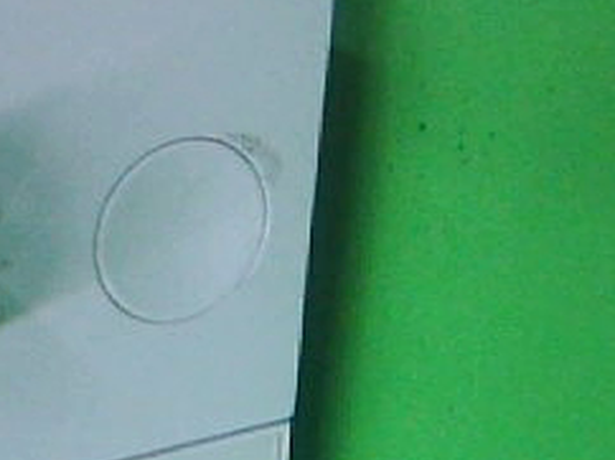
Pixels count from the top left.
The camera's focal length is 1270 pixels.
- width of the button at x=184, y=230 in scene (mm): 34
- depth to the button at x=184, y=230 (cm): 22.6
